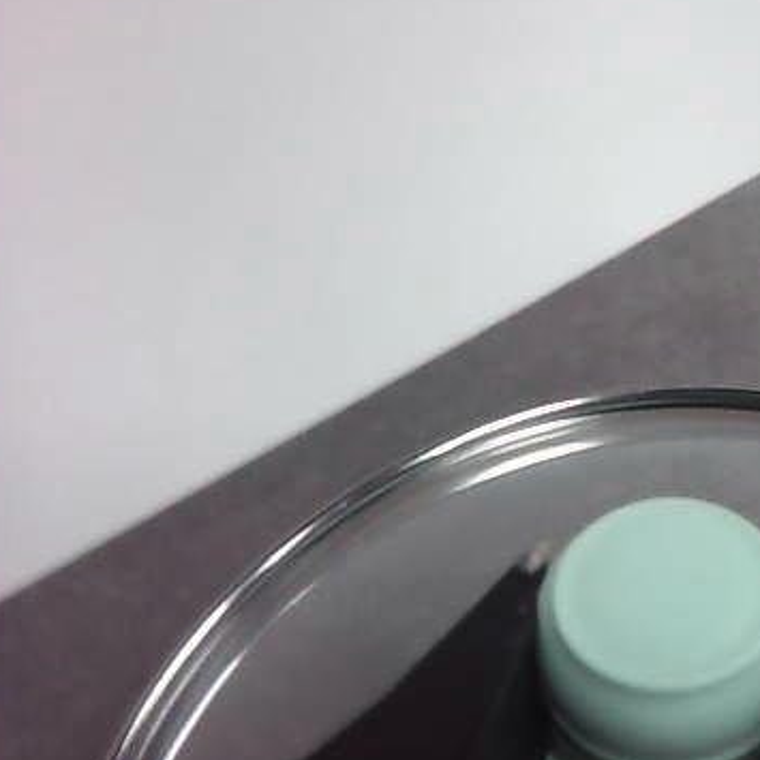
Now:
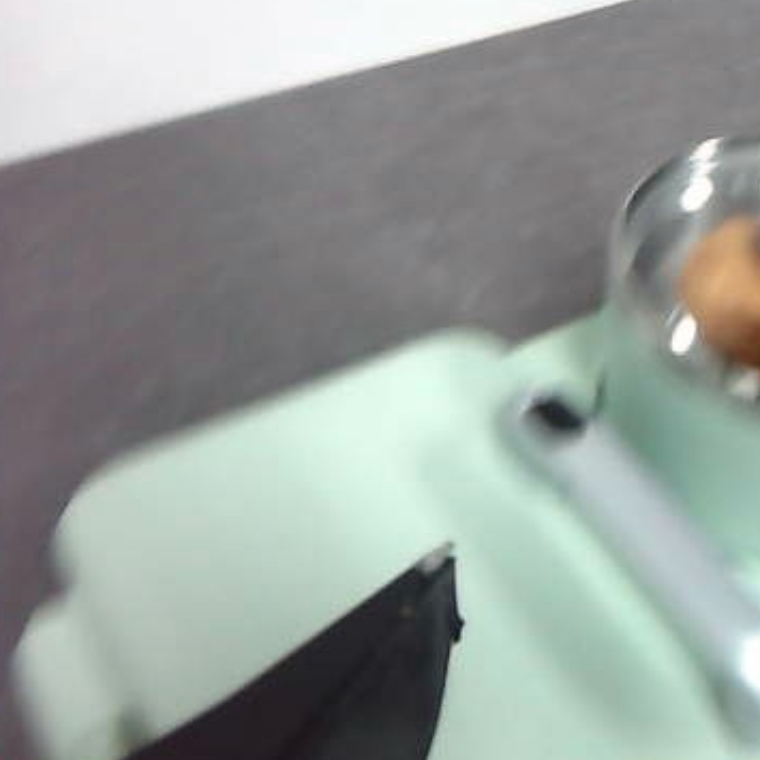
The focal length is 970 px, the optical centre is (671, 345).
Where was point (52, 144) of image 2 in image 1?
out of view
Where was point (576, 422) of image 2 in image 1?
out of view
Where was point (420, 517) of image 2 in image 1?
out of view
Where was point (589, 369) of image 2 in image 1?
out of view
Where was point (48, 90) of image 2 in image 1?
out of view
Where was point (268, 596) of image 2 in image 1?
out of view
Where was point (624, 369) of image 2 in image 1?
out of view
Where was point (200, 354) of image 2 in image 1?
out of view
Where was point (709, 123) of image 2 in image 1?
hidden
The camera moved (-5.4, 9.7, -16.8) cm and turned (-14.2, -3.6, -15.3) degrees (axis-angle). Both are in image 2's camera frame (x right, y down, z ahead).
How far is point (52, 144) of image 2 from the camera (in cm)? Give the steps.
Match in image 1: out of view, so can't triangulate
Estimated depth ≈ 56.8 cm
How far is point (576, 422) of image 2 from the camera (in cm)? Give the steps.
Match in image 1: out of view, so can't triangulate
Estimated depth ≈ 31.7 cm
